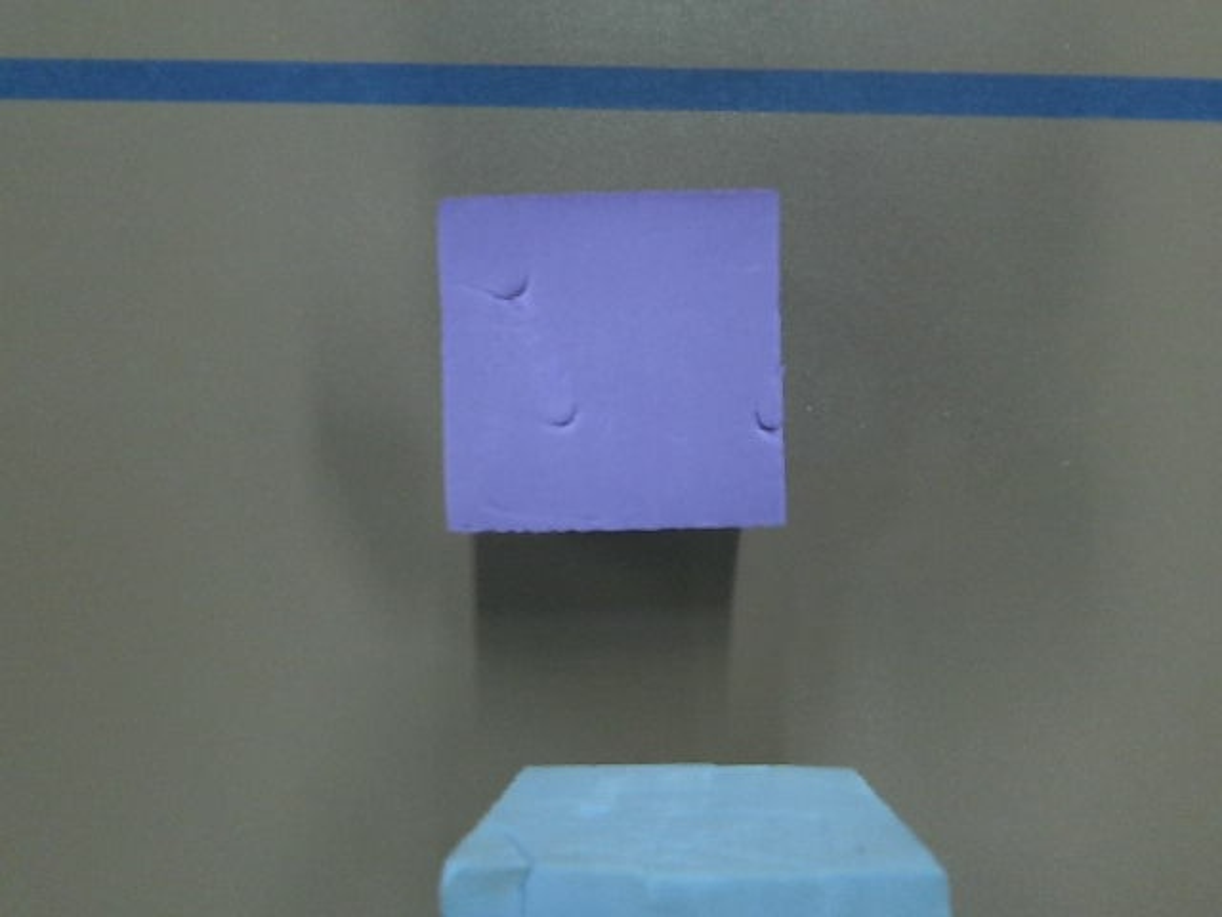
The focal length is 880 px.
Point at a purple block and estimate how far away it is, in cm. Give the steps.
Location: (613, 319)
Opposite edges: (444, 365), (780, 357)
Apparent size = sqrt((780 - 444)^2 + (365 - 357)^2) = 336 px
Real size ≈ 6.0 cm
Depth = focal length * real size / apparent size = 880 * 6.0 / 336 = 15.7 cm
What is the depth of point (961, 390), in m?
0.218
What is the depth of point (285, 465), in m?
0.223
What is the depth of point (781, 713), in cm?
22.3
